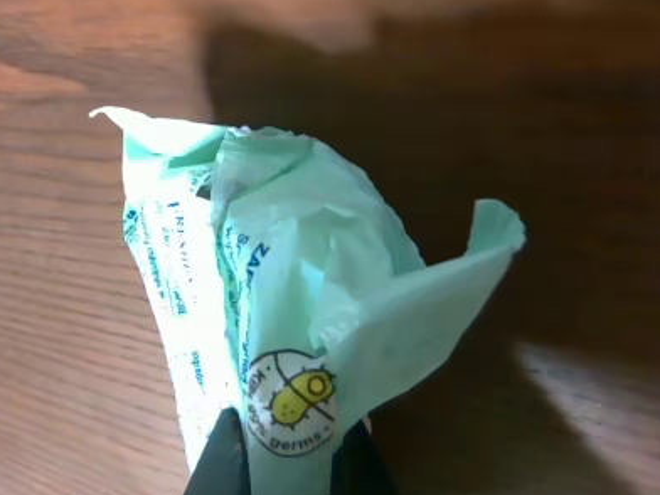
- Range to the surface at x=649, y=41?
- About 8.0 cm
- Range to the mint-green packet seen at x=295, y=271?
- About 6.9 cm
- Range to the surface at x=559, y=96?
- About 8.6 cm
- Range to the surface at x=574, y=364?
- About 9.8 cm
